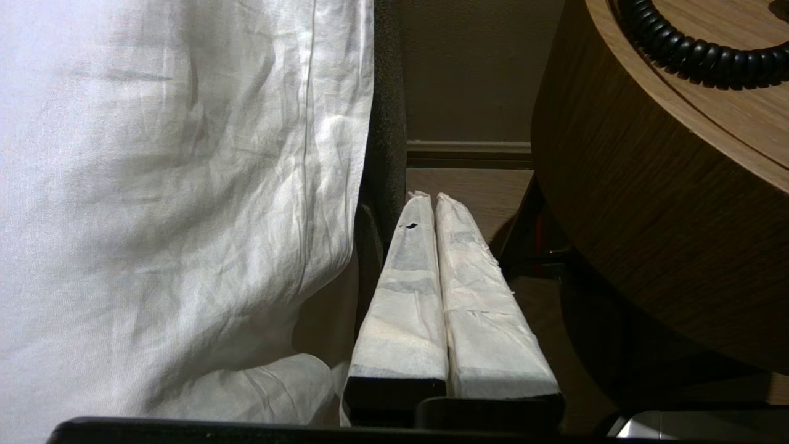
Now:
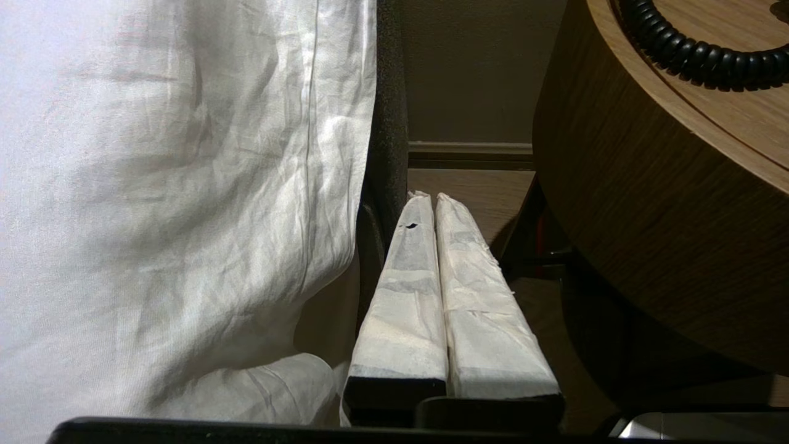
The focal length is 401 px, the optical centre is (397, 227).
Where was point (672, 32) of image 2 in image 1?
[670, 30]
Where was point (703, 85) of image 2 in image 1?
[701, 83]
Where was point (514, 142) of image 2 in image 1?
[512, 141]
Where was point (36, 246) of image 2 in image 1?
[29, 248]
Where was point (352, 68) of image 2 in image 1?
[349, 67]
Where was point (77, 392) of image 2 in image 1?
[72, 395]
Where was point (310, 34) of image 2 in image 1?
[307, 33]
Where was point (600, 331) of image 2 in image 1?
[599, 330]
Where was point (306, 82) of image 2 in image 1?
[303, 82]
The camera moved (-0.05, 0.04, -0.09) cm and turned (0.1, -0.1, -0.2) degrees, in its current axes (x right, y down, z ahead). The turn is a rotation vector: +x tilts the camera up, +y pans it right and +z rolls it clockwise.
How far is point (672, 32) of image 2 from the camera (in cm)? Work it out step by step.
In image 1: (670, 30)
Lens distortion: small
Corrected for the turn = (670, 30) rotated by (-0.1, 0.1, 0.2) degrees = (671, 32)
Parallax in x = 671 − 672 = -1 px, too small to triangulate
Depth ≈ 21.5 cm
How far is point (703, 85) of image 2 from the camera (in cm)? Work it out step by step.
In image 1: (701, 83)
Lens distortion: small
Corrected for the turn = (701, 83) rotated by (-0.1, 0.1, 0.2) degrees = (702, 85)
Parallax in x = 702 − 703 = -1 px, too small to triangulate
Depth ≈ 21.3 cm
